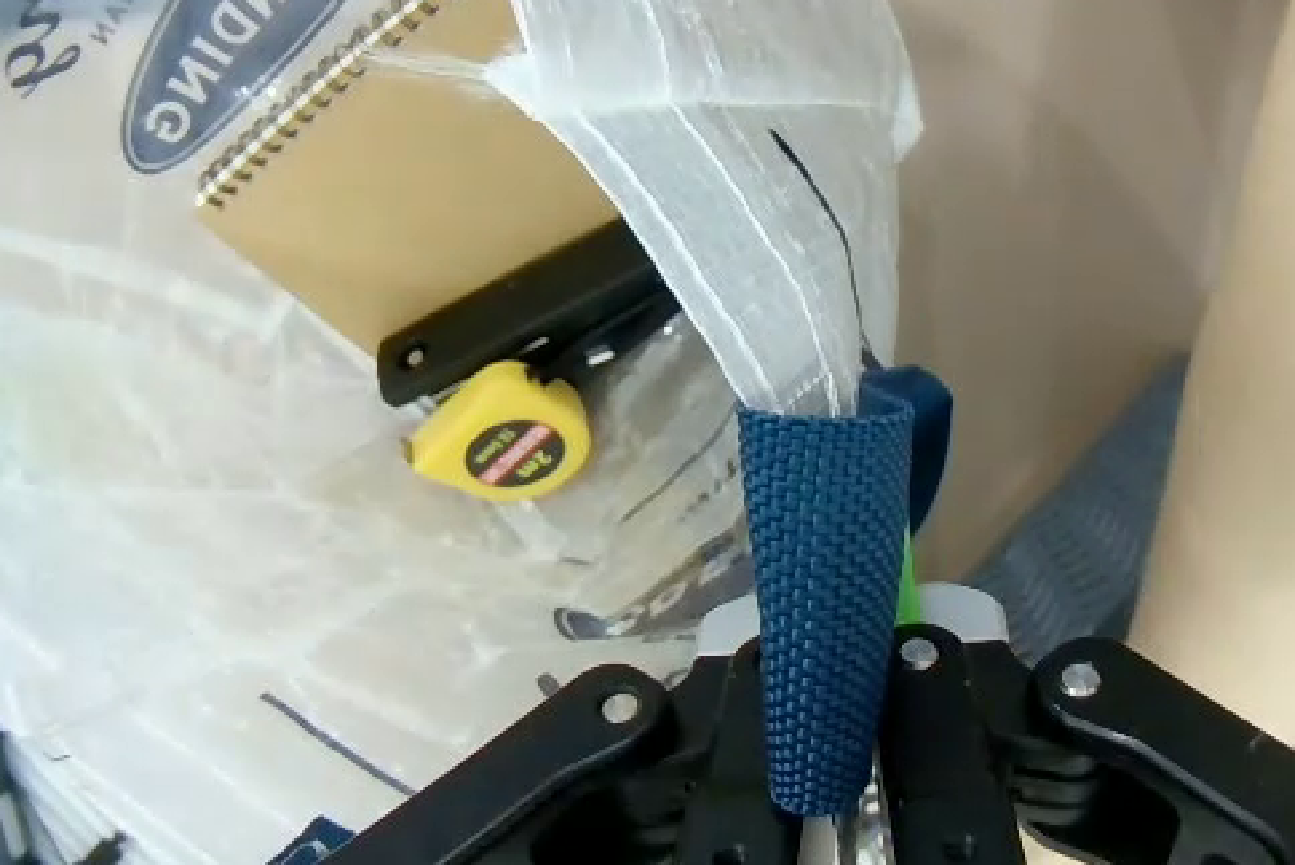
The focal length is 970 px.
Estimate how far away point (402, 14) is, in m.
0.294
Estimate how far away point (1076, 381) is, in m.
0.393
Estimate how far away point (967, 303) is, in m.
0.392
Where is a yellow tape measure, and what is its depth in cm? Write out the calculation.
Position in the image: (509, 440)
Endpoints: (441, 405), (581, 467)
Span in the image = sqrt((581 - 441)^2 + (467 - 405)^2) = 153 px
Real span: about 6.1 cm
Distance = focal length * real span / span in the image = 970 * 6.1 / 153 = 38.7 cm
